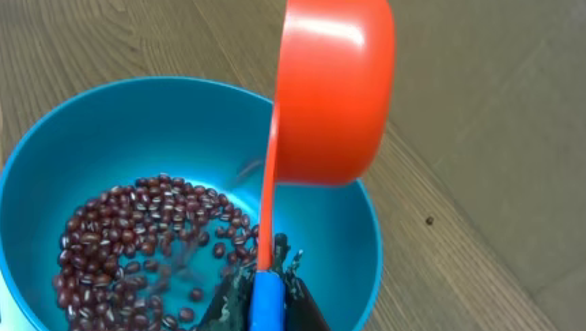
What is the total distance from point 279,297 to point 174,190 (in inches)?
7.93

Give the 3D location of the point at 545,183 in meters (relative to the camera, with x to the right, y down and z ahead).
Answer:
(0.206, 0.014, 0.368)

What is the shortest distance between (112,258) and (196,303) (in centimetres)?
4.9

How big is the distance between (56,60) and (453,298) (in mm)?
383

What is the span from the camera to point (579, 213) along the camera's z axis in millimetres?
349

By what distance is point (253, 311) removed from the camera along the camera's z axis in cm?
7.6

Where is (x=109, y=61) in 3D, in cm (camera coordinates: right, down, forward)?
(-16.9, -9.5, 39.3)

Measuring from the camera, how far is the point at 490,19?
391 millimetres

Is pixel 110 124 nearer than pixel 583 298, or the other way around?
pixel 110 124

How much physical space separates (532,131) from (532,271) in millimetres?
118

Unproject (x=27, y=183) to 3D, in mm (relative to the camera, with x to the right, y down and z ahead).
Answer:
(-115, 8, 187)

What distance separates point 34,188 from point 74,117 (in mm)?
39

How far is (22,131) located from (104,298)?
171mm

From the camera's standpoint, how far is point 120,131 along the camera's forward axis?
0.241 meters

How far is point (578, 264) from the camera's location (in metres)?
0.355

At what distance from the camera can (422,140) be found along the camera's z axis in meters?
0.467

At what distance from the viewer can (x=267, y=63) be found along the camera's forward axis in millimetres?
489

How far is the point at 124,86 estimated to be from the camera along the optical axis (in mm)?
228

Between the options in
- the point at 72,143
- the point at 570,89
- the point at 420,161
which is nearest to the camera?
the point at 72,143

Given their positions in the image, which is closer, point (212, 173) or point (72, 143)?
point (72, 143)

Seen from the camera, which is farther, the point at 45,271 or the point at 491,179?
the point at 491,179

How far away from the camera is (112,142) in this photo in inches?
9.47

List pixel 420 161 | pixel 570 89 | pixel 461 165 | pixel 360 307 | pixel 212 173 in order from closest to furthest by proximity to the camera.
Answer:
pixel 360 307, pixel 212 173, pixel 570 89, pixel 461 165, pixel 420 161
